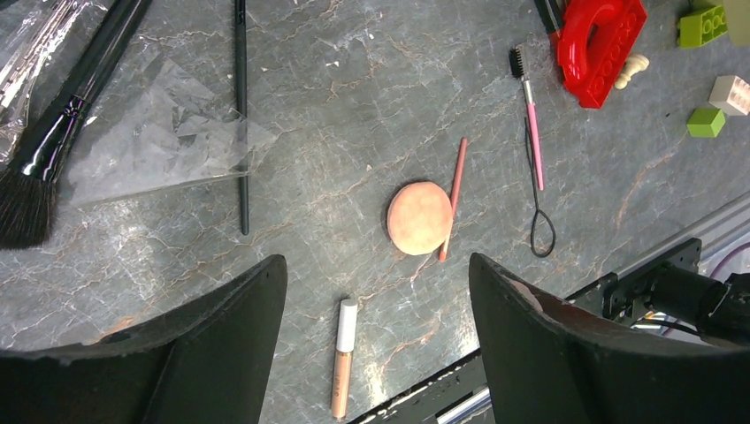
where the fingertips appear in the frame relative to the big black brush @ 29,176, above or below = below
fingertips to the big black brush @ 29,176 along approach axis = 5.2 centimetres
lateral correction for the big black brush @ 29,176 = left
